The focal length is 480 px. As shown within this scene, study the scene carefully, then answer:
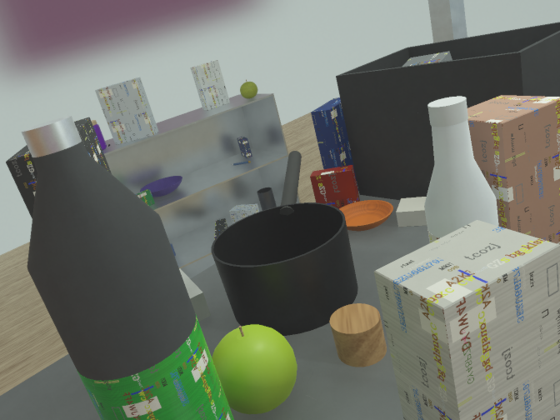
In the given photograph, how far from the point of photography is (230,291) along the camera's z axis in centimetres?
56.6

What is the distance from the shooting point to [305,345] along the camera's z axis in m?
0.527

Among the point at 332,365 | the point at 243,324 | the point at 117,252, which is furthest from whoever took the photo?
the point at 243,324

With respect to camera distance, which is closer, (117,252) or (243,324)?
(117,252)

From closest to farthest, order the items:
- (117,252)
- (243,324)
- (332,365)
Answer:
(117,252) < (332,365) < (243,324)

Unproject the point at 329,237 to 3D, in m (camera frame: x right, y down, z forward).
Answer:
(0.067, 0.038, 0.653)

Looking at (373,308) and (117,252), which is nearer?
(117,252)

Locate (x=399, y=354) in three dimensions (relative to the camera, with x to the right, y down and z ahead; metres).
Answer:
(0.082, 0.099, 0.333)

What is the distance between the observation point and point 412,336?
1.009 ft

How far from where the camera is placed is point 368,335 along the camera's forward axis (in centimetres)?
46.5

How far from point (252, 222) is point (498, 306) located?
41.5cm

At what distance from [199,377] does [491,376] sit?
18.5 centimetres

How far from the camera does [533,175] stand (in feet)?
1.475

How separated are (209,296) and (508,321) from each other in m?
0.454

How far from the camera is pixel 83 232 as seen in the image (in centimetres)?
26.6

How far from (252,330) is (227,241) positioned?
211 millimetres

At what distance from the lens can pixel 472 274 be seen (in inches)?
11.42

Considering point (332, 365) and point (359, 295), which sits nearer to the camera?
point (332, 365)

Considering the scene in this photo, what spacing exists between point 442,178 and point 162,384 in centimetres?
28.4

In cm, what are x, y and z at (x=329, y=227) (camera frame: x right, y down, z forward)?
(6.6, 2.3, 64.3)

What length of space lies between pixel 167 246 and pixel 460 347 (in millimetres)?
187

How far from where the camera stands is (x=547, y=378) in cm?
32.5

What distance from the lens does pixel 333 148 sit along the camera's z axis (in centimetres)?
84.9
